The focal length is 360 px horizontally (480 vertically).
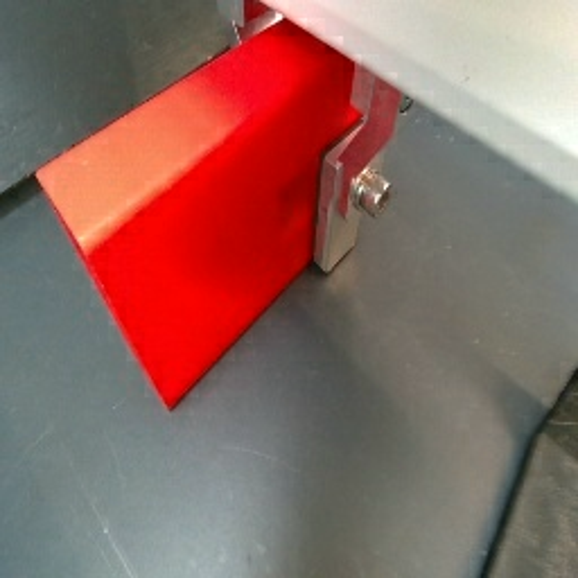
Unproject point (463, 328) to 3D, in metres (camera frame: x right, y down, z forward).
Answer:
(0.067, 0.010, 0.130)

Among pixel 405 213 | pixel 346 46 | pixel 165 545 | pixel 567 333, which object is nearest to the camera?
pixel 346 46

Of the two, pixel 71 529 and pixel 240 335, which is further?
pixel 240 335

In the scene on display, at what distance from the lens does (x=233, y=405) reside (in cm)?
11.8

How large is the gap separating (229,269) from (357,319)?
0.05 meters

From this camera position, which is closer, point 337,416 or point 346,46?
point 346,46

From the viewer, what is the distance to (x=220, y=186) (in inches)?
3.57

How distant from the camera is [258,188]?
0.334 feet

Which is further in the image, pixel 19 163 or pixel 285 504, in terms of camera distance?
pixel 19 163

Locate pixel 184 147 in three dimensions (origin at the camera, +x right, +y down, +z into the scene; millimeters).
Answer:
(-23, -26, 84)

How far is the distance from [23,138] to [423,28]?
0.574 ft

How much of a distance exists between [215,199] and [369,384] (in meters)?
0.07

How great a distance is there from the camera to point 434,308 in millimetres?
134

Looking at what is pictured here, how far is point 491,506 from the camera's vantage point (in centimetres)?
10.2

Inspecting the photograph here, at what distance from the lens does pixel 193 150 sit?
0.08 meters

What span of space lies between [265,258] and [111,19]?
13.8 centimetres

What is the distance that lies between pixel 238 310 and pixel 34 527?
0.252ft

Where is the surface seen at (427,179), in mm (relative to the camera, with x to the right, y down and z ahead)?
(69, -40, 168)

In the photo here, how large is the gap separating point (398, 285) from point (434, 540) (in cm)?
6.8

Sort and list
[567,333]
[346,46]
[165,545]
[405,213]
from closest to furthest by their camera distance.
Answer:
[346,46] < [165,545] < [567,333] < [405,213]

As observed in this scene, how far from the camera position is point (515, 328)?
0.13 meters

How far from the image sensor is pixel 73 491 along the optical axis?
0.11m

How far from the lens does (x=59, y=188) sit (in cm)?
8.0
